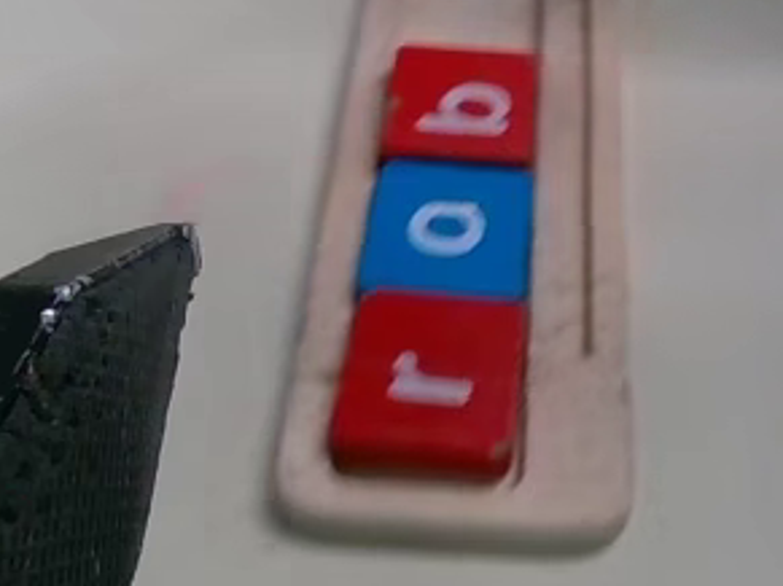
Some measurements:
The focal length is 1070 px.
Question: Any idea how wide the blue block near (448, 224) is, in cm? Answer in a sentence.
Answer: To grasp the blue block near (448, 224), the gripper must open about 3.1 centimetres.

